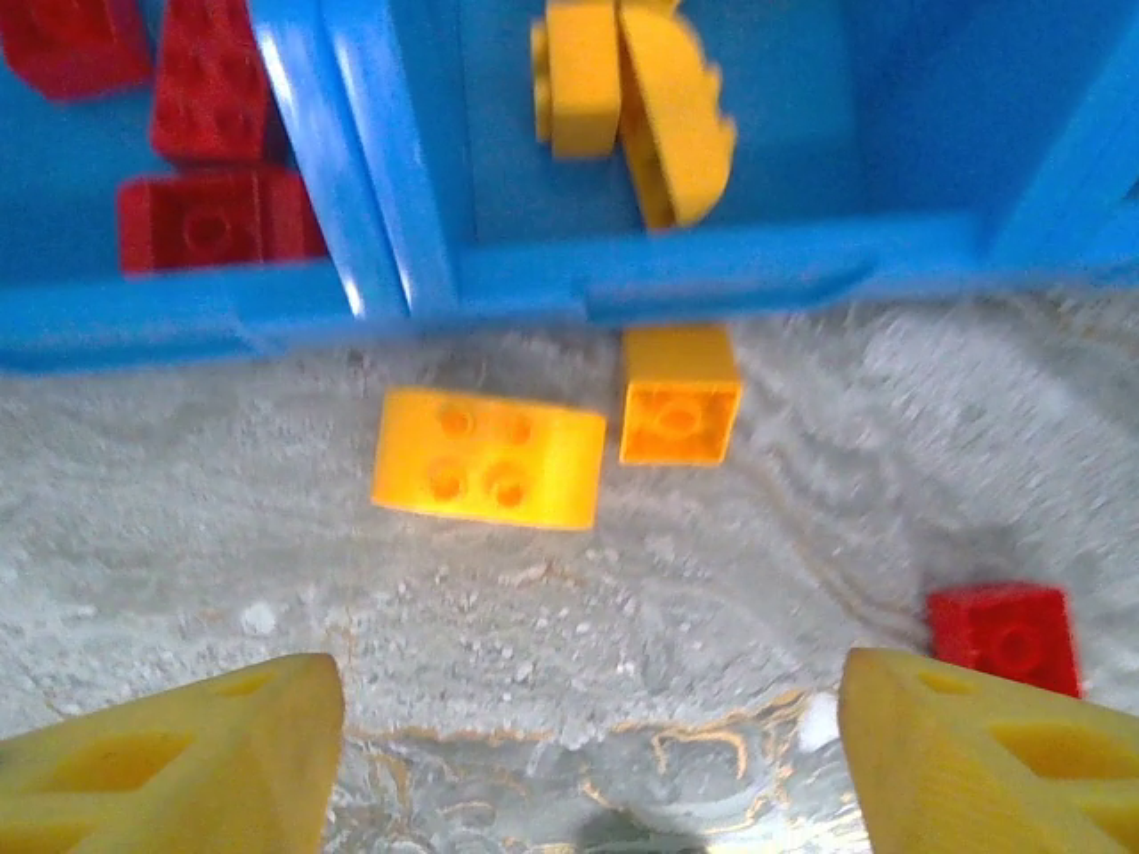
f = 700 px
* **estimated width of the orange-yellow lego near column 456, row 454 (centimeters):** 3
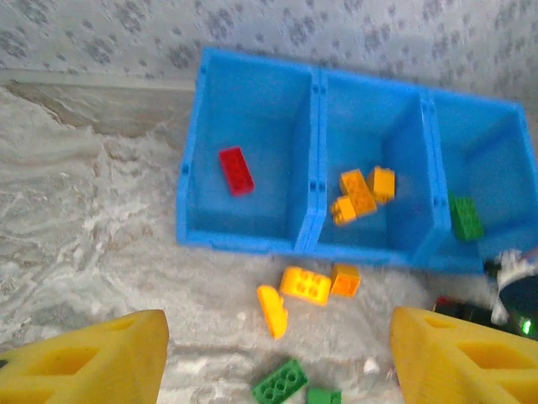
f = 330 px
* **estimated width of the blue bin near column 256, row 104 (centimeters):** 15
